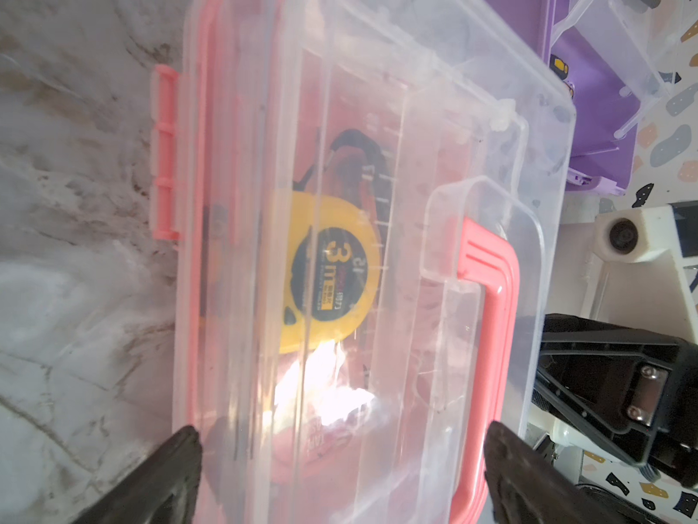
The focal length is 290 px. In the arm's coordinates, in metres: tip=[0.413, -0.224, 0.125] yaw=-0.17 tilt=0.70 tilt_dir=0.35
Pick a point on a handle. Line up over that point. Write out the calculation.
Handle: pixel (488, 263)
Spot straight below the gripper: (239, 337)
Gap right in the image ≈ 0.074 m
Gap up in the image ≈ 0.048 m
Image right, in the arm's axes = (cos(yaw), sin(yaw)) = (cos(-0.17), sin(-0.17)) = (0.986, -0.169)
Image up, in the arm's axes = (-sin(yaw), cos(yaw)) = (0.169, 0.986)
Move = gap right × image right + gap up × image up = 0.074 × (0.986, -0.169) + 0.048 × (0.169, 0.986) = (0.081, 0.035) m
Goal = tip + move = (0.413, -0.224) + (0.081, 0.035) = (0.494, -0.189) m
Length of the move = √(0.081² + 0.035²) = 0.088 m
Lined up before the move (within 0.02 m)? 0.088 ≥ 0.02, so no
